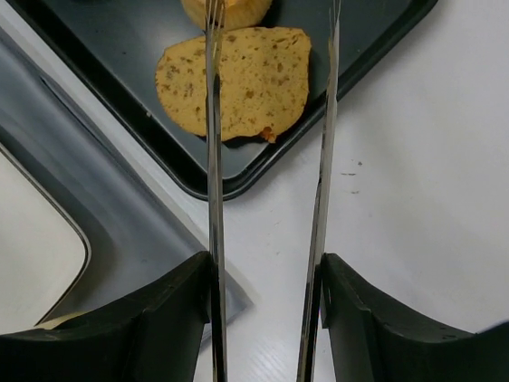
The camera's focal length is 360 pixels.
**Question:** From the viewpoint of someone looking back toward the camera, is the white plate at (35, 251) on their right or left?
A: right
B: left
**Answer:** A

**Question:** Splitting the photo down the middle, which half would be wrong to throw away if the part of the white plate at (35, 251) is needed, left or right?
A: right
B: left
**Answer:** B

